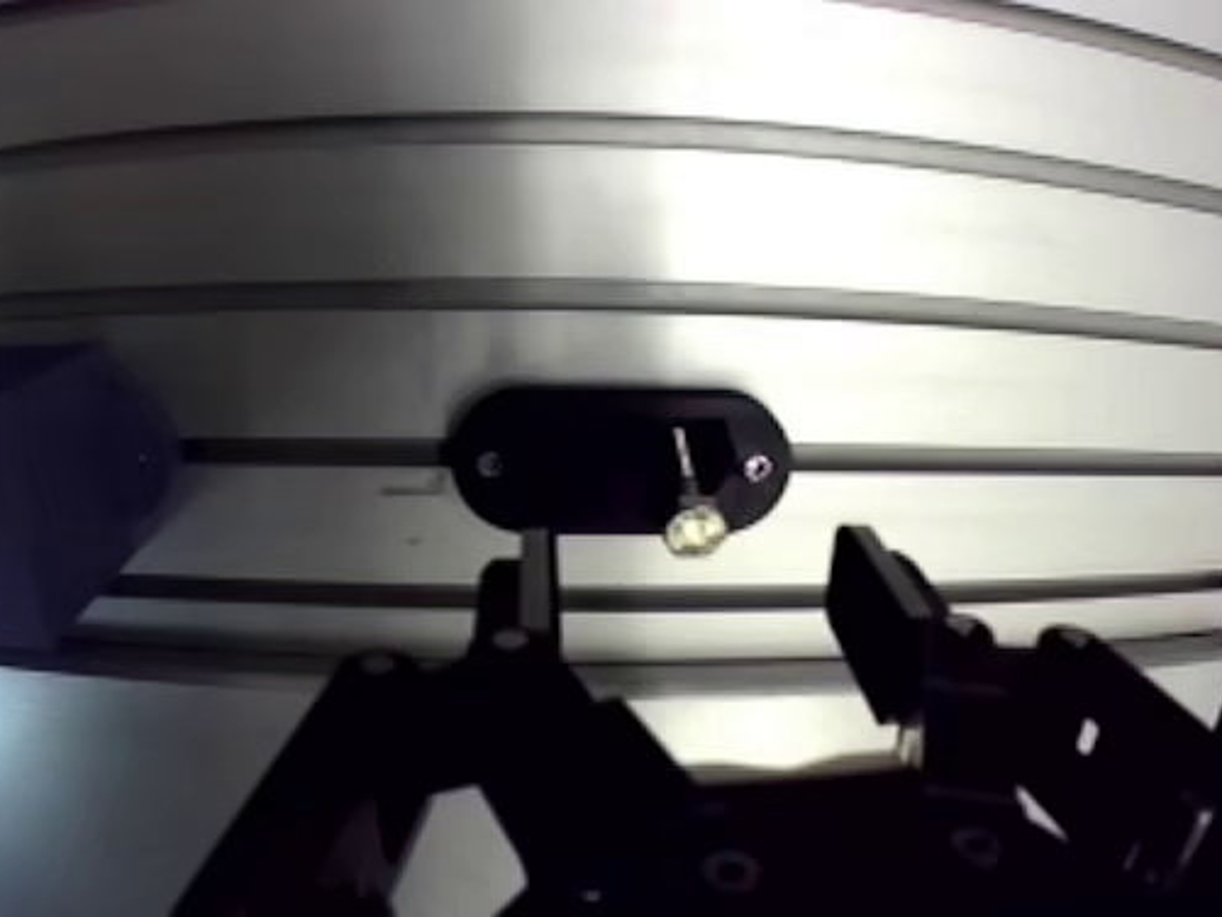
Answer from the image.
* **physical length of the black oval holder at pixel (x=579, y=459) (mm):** 105
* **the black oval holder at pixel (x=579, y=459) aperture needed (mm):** 43
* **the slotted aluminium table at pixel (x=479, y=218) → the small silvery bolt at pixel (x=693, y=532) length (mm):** 110
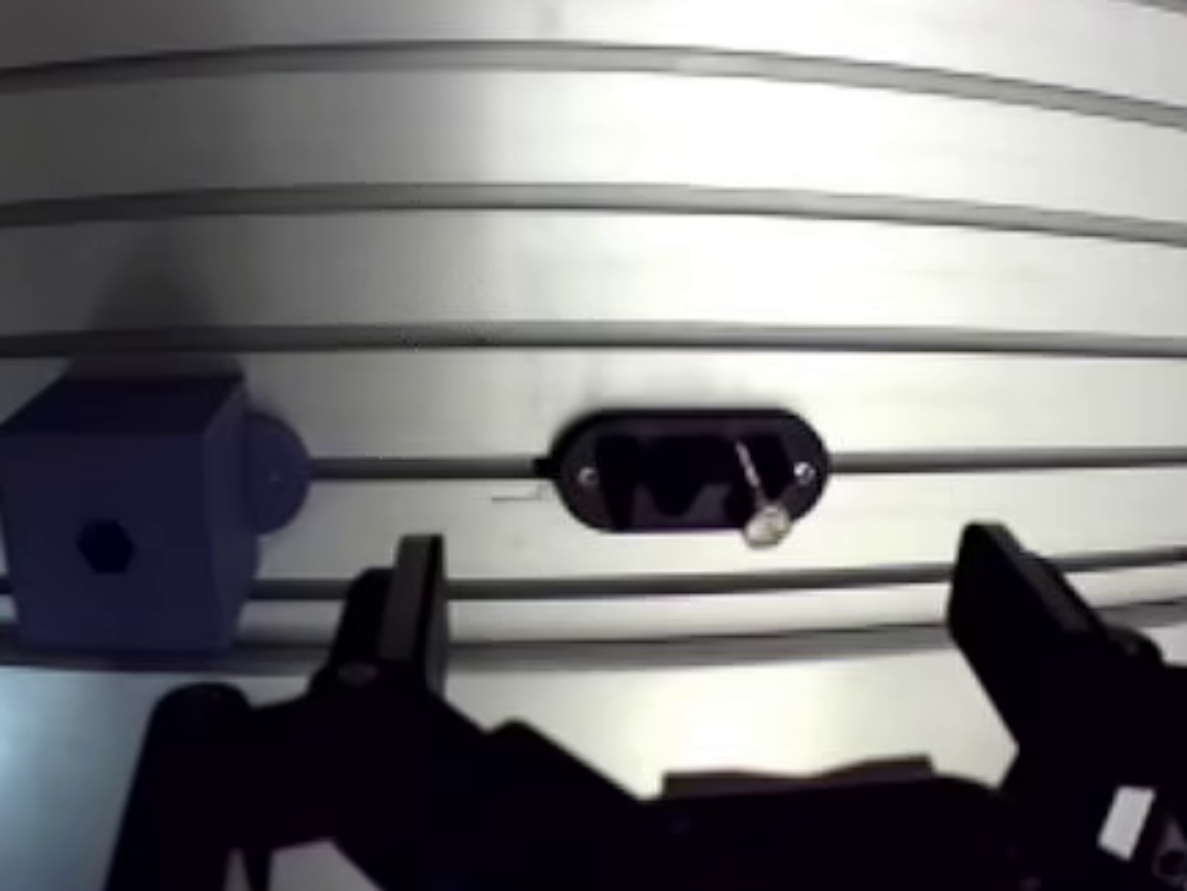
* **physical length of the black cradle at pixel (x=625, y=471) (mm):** 108
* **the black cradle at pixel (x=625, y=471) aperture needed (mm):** 43
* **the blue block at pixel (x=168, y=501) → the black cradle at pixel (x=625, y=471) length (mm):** 161
